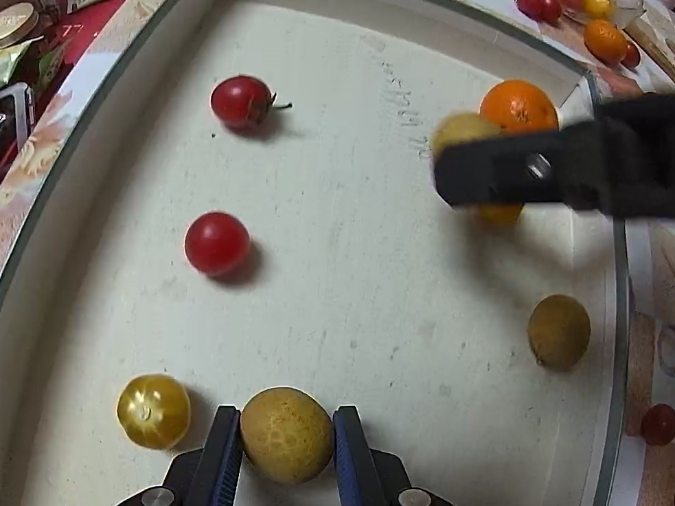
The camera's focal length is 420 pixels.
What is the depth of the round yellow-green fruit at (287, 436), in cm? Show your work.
Real size: about 2.7 cm
Edges: (287, 387), (287, 485)
Apparent size = 485 - 387 = 98 px
Distance from the camera = focal length * real size / apparent size = 420 * 2.7 / 98 = 11.6 cm
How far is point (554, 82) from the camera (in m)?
0.17
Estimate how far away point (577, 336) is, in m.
0.13
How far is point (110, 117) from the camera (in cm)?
13.8
